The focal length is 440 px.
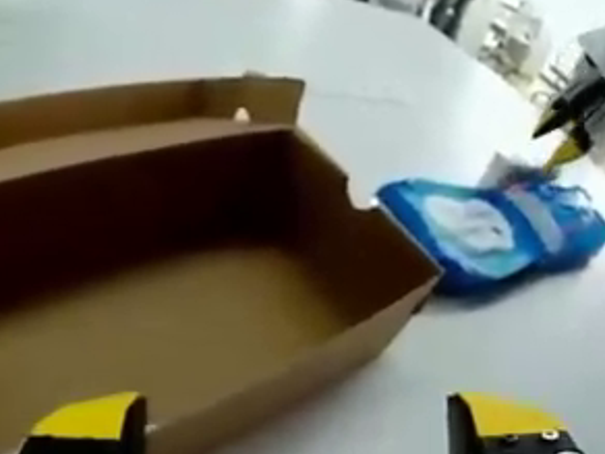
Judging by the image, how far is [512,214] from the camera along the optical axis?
16.88 inches

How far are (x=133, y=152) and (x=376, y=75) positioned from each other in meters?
0.546

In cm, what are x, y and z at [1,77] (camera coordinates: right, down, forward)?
(-35.7, -17.2, 40.7)

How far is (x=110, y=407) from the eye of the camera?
0.097 metres

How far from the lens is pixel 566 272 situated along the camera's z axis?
1.457ft

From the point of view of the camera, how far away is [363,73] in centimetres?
68.6

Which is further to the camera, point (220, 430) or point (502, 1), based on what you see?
point (502, 1)

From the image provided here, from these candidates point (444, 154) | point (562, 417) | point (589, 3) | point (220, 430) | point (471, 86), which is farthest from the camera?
point (589, 3)

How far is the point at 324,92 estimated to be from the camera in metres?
0.584

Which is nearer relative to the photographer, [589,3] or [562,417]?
[562,417]

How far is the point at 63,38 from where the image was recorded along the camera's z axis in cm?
50.9

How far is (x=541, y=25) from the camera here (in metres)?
3.871

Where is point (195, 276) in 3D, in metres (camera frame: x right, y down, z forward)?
(-0.074, 0.035, 0.299)

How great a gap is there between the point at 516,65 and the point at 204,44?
442.7cm

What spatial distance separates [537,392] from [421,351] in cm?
11.4

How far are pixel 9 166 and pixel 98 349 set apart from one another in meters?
0.125

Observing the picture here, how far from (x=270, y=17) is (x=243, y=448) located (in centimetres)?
76.6

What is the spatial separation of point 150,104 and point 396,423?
34.0 cm

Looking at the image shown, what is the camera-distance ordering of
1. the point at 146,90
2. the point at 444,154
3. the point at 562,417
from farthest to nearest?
the point at 444,154 → the point at 146,90 → the point at 562,417

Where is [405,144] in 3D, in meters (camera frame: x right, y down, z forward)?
(0.131, -0.105, 0.542)

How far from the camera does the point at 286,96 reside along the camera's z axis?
323 millimetres

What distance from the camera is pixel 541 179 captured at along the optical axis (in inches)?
18.80
